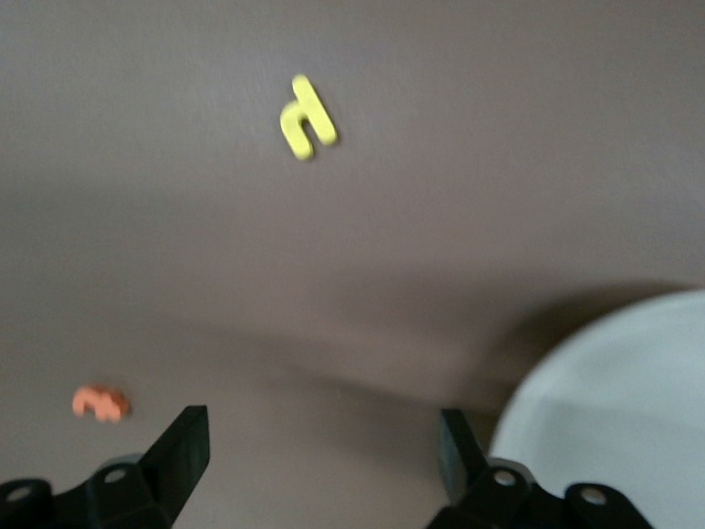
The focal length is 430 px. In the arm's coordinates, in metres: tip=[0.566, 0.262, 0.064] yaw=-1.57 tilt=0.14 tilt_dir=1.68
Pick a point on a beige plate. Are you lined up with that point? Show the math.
Beige plate: pixel (628, 409)
Spot straight below the gripper: (351, 358)
Gap right in the picture ≈ 0.140 m
Gap up in the picture ≈ -0.019 m
Picture right, in the arm's axes = (cos(yaw), sin(yaw)) = (cos(-1.57), sin(-1.57)) = (0.001, -1.000)
Picture up, in the arm's axes = (-sin(yaw), cos(yaw)) = (1.000, 0.001)
Move = gap right × picture right + gap up × picture up = 0.140 × (0.001, -1.000) + (-0.019) × (1.000, 0.001) = (-0.019, -0.140) m
Goal = tip + move = (0.566, 0.262) + (-0.019, -0.140) = (0.547, 0.122) m
Length of the move = √((-0.019)² + (-0.140)²) = 0.141 m
Lined up (within 0.02 m)? 0.141 ≥ 0.02, so no
